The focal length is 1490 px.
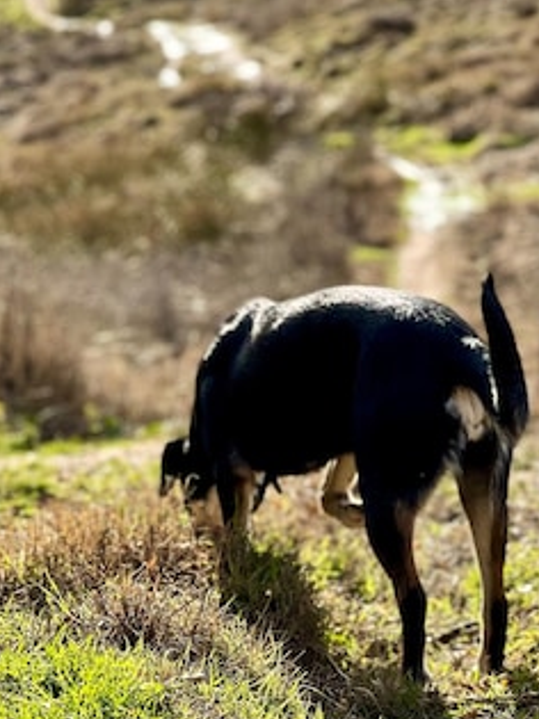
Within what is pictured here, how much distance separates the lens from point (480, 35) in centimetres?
3788

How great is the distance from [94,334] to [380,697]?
12.7 metres

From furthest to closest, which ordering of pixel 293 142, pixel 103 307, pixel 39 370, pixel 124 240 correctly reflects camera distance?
pixel 293 142
pixel 124 240
pixel 103 307
pixel 39 370

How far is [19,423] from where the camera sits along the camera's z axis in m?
14.6

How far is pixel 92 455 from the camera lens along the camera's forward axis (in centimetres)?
1235

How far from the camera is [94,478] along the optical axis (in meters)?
10.8

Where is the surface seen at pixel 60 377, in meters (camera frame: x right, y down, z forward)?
(-2.13, 0.19, 15.34)

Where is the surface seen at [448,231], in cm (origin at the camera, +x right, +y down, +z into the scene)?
(276, -197, 2280)

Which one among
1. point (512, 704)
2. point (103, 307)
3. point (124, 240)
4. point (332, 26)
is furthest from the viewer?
point (332, 26)

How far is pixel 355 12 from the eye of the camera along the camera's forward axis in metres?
44.3

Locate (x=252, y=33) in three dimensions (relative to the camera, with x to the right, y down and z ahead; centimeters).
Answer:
(-53, -1014, 4634)

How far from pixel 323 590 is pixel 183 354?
32.4ft

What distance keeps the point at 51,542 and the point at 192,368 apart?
9928 millimetres

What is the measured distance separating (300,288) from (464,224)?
150 inches

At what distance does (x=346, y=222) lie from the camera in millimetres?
22881

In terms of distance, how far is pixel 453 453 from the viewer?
647 cm

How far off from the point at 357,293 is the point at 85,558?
1.80 meters

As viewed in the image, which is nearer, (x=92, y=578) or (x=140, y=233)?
(x=92, y=578)

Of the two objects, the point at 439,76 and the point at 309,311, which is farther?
the point at 439,76

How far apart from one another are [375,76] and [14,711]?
30.4 meters

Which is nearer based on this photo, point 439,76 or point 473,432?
point 473,432

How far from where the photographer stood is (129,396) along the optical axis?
15.5 m

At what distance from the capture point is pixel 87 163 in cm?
2963
